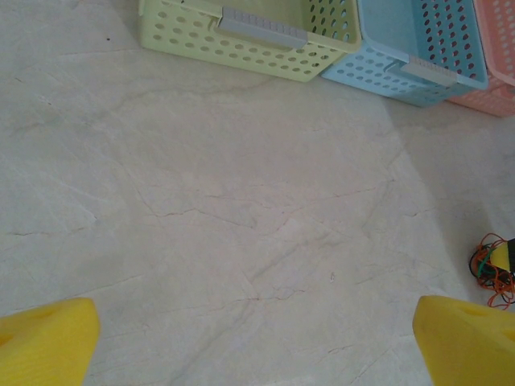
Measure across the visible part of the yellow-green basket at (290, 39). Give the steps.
Physical span ≈ 20.7 cm
Edge pixels: (141, 41), (360, 41)
Span in the image = 360 - 141 = 219 px
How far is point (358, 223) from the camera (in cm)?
36.4
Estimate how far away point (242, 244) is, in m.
0.30
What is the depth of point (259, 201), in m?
0.32
